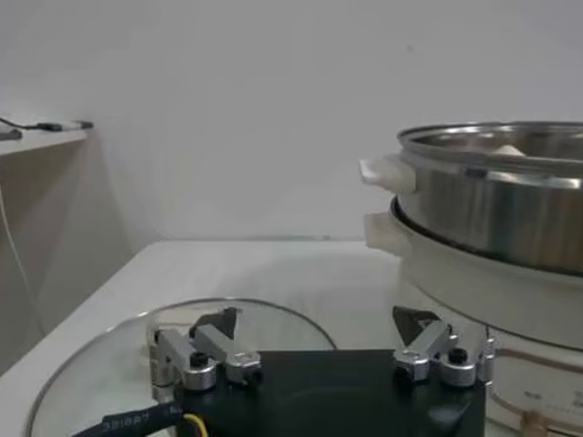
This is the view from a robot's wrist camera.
Could you tell me how far apart point x=512, y=236 and the steamer at x=542, y=196 really are?
(A) 16 mm
(B) 33 mm
(B) 33 mm
How far into the scene is the steamer at x=542, y=196, counting from the camera?
(A) 115 mm
(B) 241 mm
(C) 55 mm
(B) 241 mm
From the viewpoint of this shot, is point x=17, y=57 under 300 mm away?
(A) Yes
(B) No
(B) No
Kindly provide the distance between point x=295, y=23 and point x=151, y=132.
(A) 304 mm
(B) 590 mm
(A) 304 mm
Between point x=564, y=361 and point x=335, y=62, how far is it?
(A) 968 mm
(B) 277 mm
(C) 148 mm
(D) 518 mm
(D) 518 mm
What's the camera depth reading for point x=564, y=361?
(A) 264 mm
(B) 157 mm
(C) 93 mm
(A) 264 mm
From the camera, how far is point x=540, y=382?
(A) 126 mm
(B) 274 mm
(B) 274 mm
